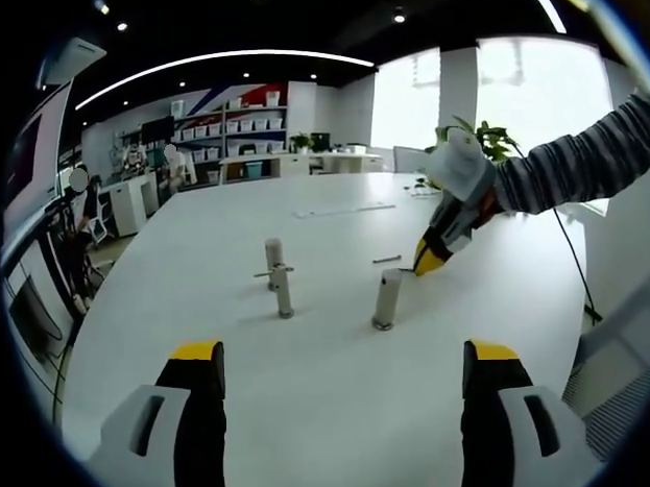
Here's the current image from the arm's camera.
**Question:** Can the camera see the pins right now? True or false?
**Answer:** True

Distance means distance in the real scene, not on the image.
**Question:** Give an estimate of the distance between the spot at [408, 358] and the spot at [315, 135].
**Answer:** About 3.985 m

